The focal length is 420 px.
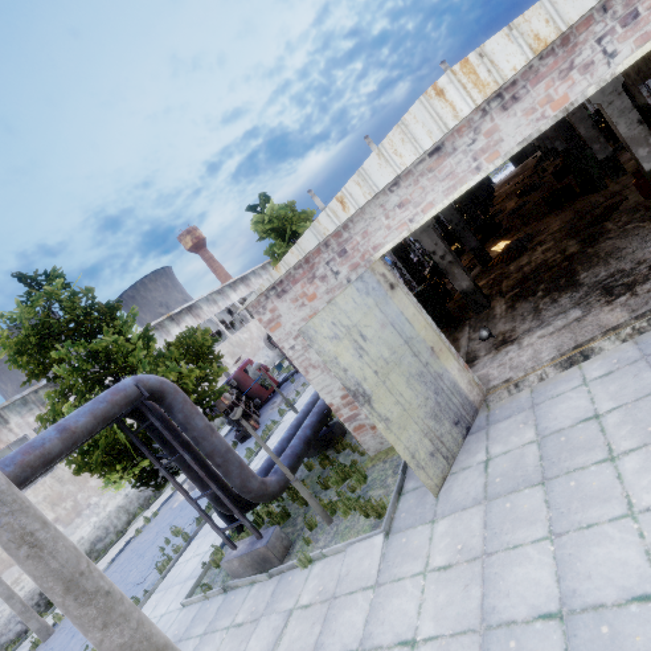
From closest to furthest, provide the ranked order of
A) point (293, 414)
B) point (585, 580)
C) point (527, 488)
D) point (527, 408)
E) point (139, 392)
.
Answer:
1. point (585, 580)
2. point (527, 488)
3. point (527, 408)
4. point (139, 392)
5. point (293, 414)

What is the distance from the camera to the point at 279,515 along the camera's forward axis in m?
11.4

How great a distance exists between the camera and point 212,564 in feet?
38.5

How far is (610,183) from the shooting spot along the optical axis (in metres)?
16.4

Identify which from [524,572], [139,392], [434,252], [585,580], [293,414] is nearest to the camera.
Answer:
[585,580]

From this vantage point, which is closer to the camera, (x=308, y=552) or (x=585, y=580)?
(x=585, y=580)

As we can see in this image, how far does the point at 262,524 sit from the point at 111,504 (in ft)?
61.1

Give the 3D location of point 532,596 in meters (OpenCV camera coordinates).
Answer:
(2.42, 3.15, 4.90)

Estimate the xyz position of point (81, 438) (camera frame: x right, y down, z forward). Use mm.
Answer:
(-4566, 2109, 8215)

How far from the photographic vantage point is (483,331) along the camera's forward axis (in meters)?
11.6

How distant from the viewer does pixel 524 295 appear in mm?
12672

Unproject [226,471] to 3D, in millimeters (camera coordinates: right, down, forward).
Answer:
(-2295, 3415, 10134)

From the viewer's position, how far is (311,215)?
23.3 meters

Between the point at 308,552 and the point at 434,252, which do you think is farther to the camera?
the point at 434,252

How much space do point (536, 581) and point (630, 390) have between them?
3374 mm

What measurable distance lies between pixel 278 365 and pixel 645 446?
114ft

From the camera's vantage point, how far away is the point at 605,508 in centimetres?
514

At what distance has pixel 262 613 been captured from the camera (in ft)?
28.1

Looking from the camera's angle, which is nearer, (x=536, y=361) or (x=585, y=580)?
(x=585, y=580)

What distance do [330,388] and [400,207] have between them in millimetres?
4785

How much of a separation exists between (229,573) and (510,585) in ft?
24.6

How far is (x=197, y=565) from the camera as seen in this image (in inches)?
517

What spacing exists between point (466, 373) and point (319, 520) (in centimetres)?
488
